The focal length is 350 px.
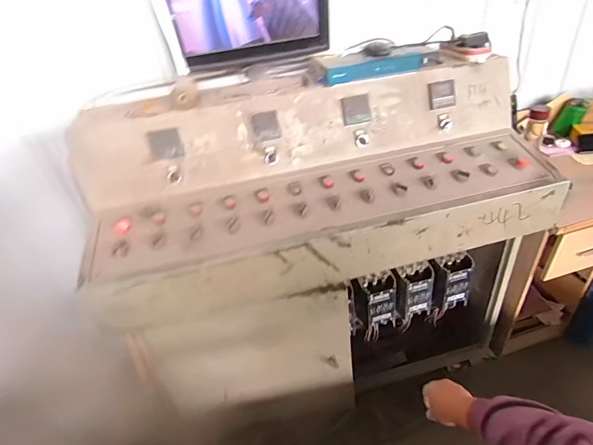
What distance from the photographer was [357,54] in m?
0.922

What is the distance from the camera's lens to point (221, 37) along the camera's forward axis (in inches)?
34.70

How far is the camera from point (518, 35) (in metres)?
1.281

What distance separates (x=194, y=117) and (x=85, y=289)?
0.473 meters

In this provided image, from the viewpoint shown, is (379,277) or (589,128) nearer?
(379,277)

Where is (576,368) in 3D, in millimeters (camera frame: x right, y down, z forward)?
(1223, 640, 1459)

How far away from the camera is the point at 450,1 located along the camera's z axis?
1.145 m

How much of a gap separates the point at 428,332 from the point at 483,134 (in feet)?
2.682

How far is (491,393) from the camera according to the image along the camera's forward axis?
159.1 centimetres

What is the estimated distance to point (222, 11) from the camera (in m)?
0.850

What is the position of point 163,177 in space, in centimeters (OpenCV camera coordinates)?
(-33.3, -11.3, 90.8)

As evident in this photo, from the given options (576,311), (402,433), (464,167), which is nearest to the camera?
(464,167)

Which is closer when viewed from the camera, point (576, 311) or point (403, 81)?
point (403, 81)

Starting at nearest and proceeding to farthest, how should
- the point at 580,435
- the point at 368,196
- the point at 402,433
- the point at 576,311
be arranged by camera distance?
the point at 580,435
the point at 368,196
the point at 402,433
the point at 576,311

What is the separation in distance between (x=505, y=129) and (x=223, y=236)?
0.836m

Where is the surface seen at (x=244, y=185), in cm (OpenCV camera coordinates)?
(-13.4, -9.4, 91.6)

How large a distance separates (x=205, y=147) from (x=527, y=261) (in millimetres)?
1095

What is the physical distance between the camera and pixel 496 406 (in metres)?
0.455

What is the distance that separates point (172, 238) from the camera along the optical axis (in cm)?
82.9

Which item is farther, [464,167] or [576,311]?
[576,311]

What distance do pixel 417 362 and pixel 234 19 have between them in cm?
139.4

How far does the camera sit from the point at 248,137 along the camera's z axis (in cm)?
92.2

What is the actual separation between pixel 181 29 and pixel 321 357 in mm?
1020
